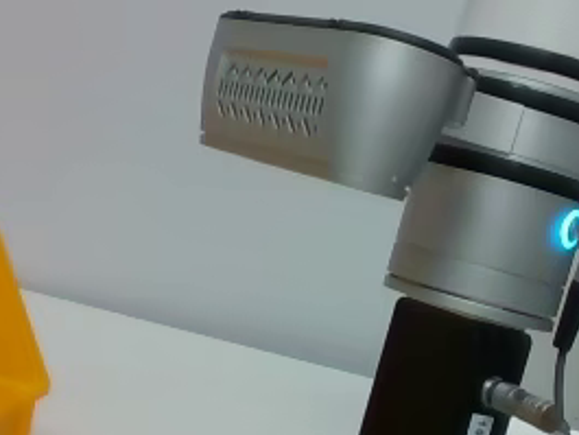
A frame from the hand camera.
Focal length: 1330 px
The spot at pixel (370, 178) lies at roughly 35.2 centimeters from the camera.
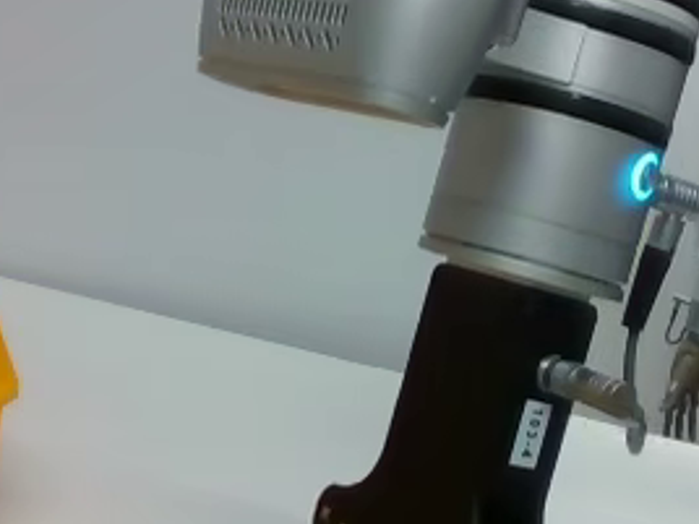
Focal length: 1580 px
The spot at pixel (189, 230) lies at roughly 86.8 centimeters from the camera.
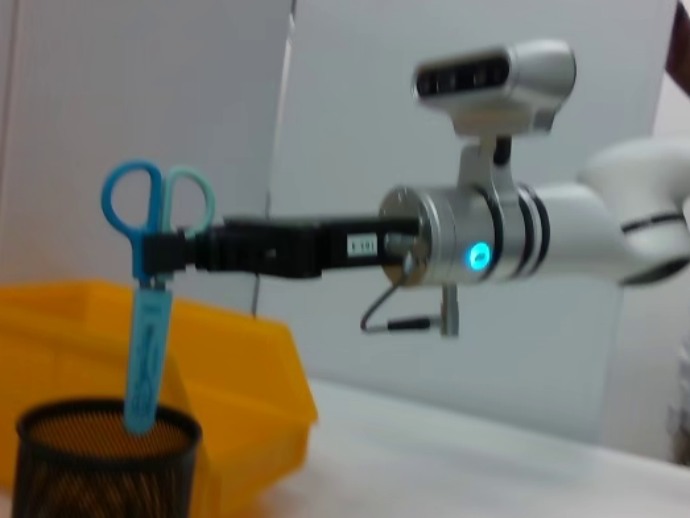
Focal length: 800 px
The holder seen at (98, 496) lies at roughly 33.1 centimeters from the camera.
